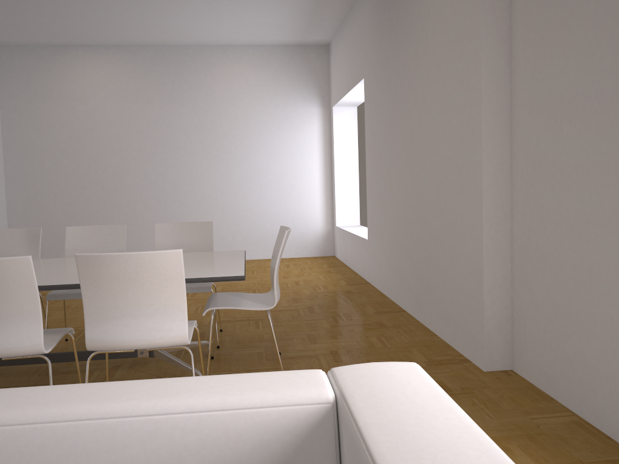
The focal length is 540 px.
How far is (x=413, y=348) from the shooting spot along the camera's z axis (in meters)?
3.91

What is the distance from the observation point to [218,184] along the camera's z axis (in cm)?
878

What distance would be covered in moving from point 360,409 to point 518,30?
2.95 m

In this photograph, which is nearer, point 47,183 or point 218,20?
point 218,20

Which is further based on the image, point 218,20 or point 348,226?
point 348,226

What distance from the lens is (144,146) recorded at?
8.60m

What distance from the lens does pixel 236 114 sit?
872cm

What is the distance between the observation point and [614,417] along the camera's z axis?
2463 mm

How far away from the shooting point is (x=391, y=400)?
2.83 ft

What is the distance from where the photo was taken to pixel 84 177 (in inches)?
336

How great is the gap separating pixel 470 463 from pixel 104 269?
82.5 inches

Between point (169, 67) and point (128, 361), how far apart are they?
5.98 metres

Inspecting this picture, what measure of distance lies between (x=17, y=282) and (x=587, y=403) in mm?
2753

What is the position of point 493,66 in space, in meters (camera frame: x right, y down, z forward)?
(1.11, -1.00, 3.24)

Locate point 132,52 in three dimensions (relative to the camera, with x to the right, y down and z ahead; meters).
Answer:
(-2.80, -2.84, 8.46)

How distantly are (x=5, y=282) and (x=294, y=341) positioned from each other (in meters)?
2.26

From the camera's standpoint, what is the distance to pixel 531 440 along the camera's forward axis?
2.50m

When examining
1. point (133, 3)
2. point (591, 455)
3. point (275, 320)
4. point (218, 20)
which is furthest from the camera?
point (218, 20)

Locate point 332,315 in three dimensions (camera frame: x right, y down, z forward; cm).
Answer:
(21, 77, 498)

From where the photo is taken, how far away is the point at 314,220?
9014 millimetres

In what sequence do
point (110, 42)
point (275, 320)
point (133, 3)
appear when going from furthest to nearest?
1. point (110, 42)
2. point (133, 3)
3. point (275, 320)

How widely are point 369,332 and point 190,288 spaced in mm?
1471

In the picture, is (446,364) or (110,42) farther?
(110,42)
